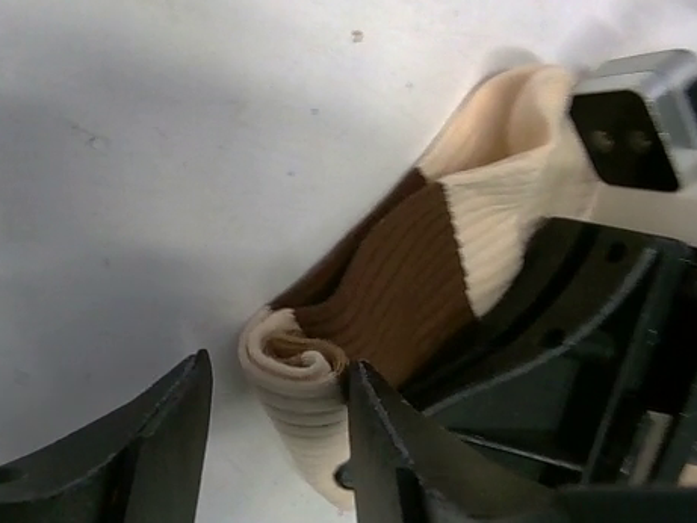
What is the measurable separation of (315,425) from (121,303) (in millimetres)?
61

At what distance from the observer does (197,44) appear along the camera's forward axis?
13.1 centimetres

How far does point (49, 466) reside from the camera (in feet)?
0.243

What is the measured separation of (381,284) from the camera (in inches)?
7.42

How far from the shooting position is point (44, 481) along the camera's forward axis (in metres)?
0.067

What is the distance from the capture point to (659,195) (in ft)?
0.707

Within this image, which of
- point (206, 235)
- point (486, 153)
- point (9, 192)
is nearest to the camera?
point (9, 192)

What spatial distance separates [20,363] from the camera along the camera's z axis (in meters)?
0.123

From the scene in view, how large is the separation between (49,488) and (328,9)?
0.424 feet

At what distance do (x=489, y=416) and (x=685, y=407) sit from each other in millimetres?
58

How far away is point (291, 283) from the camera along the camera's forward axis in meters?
0.170

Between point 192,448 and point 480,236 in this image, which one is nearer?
point 192,448

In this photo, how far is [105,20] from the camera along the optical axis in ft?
0.384

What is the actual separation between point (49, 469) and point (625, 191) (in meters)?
0.219

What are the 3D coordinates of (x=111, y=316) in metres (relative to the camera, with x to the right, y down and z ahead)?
(-0.056, 0.013, 0.135)

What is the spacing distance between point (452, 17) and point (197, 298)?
11.2 cm

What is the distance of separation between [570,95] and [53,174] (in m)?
0.179

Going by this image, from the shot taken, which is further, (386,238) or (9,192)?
(386,238)

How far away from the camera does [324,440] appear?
0.537 ft

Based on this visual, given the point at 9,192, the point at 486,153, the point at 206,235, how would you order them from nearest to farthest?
1. the point at 9,192
2. the point at 206,235
3. the point at 486,153

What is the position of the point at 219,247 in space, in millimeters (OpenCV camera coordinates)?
(-33, -4, 150)

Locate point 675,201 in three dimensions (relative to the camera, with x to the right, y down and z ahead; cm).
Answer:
(11.0, -2.0, 20.9)

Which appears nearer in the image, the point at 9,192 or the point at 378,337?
the point at 9,192
